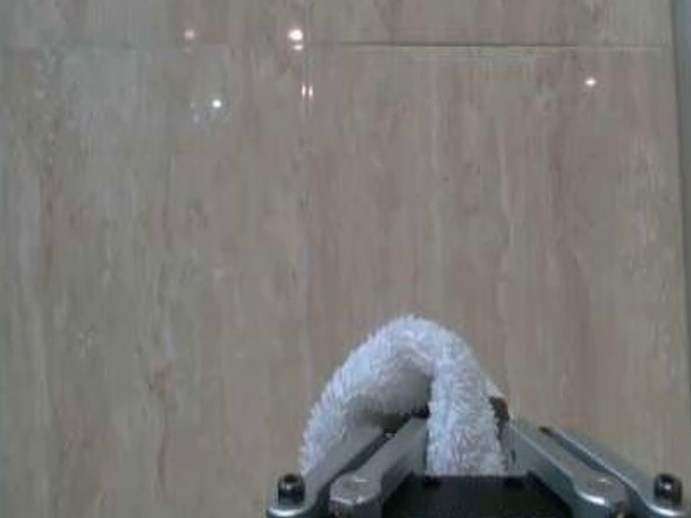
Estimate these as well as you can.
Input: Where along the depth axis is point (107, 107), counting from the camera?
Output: About 37.5 centimetres from the camera.
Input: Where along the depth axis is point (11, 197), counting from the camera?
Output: About 37.5 centimetres from the camera.
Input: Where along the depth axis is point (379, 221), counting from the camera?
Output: About 36.8 centimetres from the camera.
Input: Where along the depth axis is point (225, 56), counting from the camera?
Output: About 37.5 centimetres from the camera.
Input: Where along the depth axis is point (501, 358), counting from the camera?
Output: About 36.2 centimetres from the camera.
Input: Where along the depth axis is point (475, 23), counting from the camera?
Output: About 37.2 centimetres from the camera.
